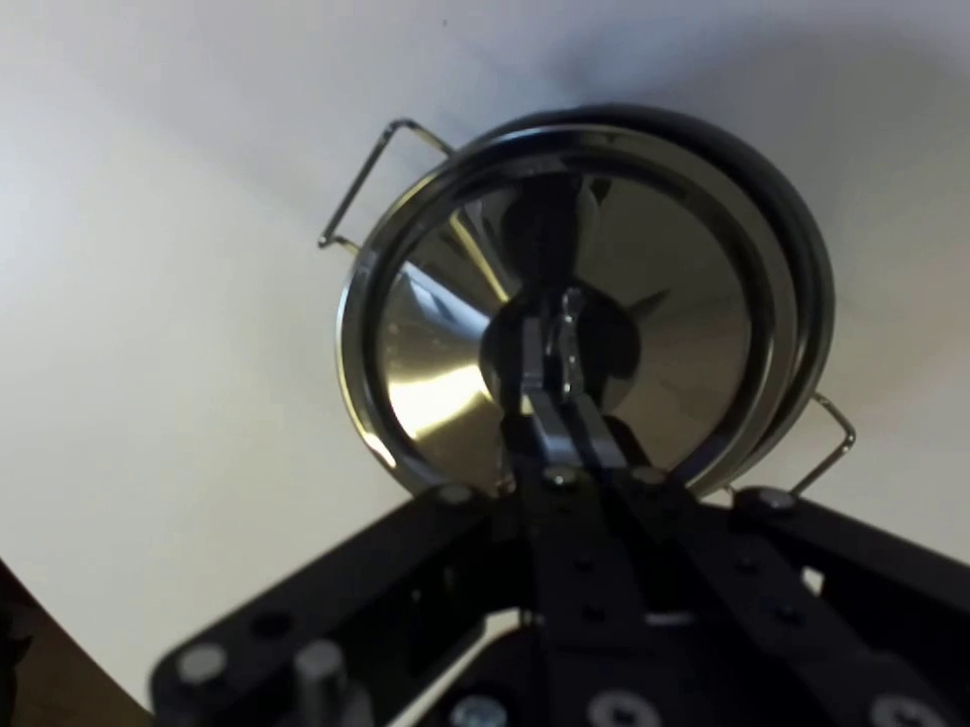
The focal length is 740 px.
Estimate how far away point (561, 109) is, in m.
0.167
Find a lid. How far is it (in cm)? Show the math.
Location: (569, 205)
Endpoints: (341, 311), (794, 295)
Apparent span = sqrt((794 - 341)**2 + (311 - 295)**2) = 453 px
Physical span ~ 10.6 cm
Distance = focal length * physical span / apparent span = 740 * 10.6 / 453 = 17.3 cm
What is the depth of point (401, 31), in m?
0.180
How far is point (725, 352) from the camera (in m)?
0.177
